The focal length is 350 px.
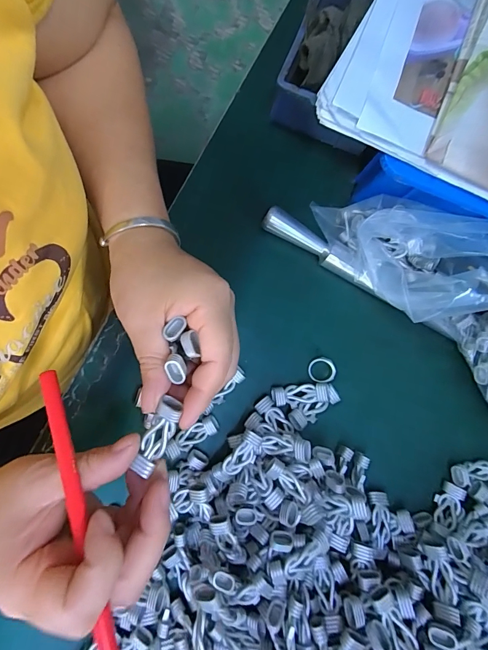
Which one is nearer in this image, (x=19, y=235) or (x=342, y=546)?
(x=19, y=235)

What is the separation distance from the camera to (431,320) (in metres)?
0.313

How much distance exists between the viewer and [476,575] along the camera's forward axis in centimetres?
27.5

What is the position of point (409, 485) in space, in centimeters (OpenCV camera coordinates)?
(13.0, 12.6, 31.3)

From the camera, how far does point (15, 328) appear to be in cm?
18.9

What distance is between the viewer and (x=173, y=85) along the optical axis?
109.0 centimetres

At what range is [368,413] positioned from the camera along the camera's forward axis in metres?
0.315

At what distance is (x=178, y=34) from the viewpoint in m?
1.094

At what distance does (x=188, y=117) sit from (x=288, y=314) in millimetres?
1045

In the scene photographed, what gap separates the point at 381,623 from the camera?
10.12 inches

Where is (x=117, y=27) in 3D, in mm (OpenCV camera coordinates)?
(-89, -211, 216)

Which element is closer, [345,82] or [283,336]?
[345,82]

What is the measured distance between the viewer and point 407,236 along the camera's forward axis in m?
0.273

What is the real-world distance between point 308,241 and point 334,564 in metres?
0.241

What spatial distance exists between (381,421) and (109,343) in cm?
23.6

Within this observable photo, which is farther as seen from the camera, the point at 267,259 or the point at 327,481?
the point at 267,259

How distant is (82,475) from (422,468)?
266 millimetres

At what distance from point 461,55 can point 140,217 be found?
0.240m

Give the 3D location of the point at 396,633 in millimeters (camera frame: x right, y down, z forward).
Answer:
(94, 193, 259)

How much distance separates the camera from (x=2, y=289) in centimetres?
16.8

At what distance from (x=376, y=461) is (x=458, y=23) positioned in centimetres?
33.2

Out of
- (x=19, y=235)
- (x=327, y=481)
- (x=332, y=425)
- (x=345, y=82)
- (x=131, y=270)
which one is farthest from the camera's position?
(x=332, y=425)

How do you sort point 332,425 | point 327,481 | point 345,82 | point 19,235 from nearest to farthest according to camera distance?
point 19,235
point 345,82
point 327,481
point 332,425
